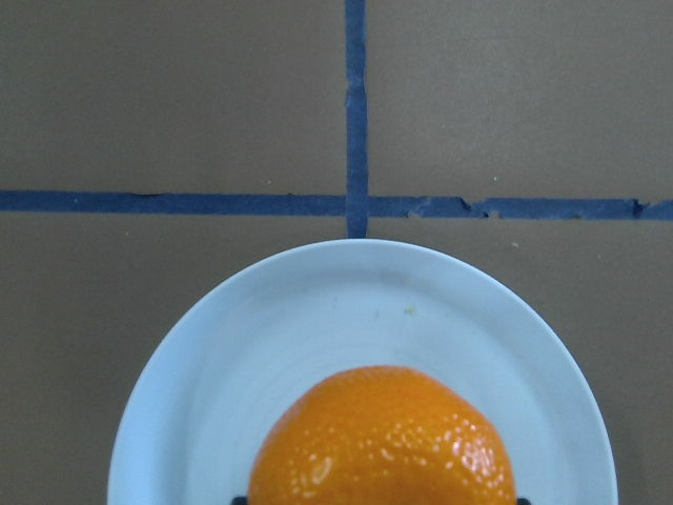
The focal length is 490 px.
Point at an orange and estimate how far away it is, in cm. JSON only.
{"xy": [385, 442], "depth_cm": 15.1}
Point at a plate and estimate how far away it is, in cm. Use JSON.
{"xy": [314, 316], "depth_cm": 20.3}
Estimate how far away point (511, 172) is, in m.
0.222
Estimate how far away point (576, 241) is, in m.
0.216
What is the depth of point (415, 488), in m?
0.148
